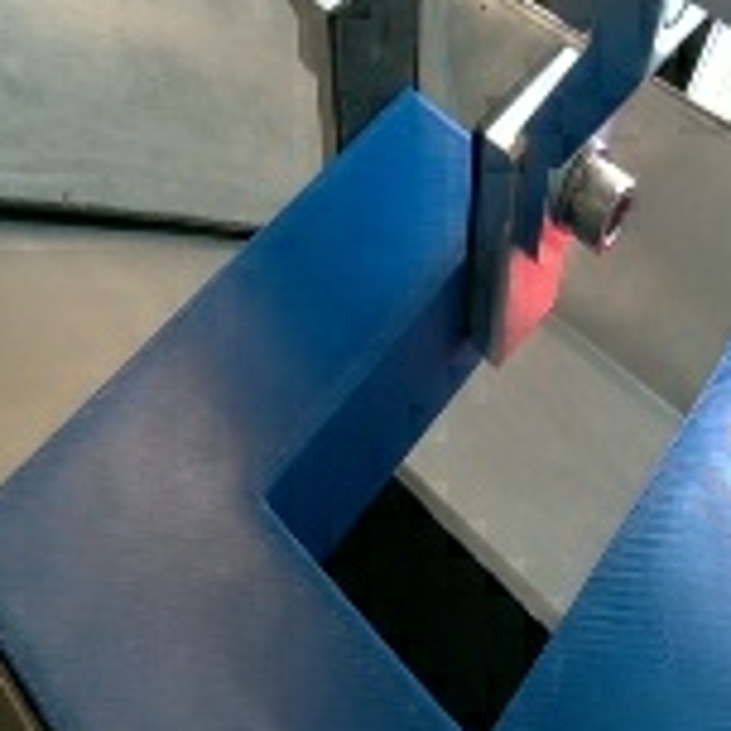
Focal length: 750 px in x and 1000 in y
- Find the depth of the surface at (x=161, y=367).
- 17.4 cm
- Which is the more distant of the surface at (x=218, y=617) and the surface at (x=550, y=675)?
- the surface at (x=218, y=617)
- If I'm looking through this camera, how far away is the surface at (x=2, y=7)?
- 28.9 cm
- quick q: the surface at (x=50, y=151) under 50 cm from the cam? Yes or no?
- yes
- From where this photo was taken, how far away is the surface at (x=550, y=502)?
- 30.9 cm
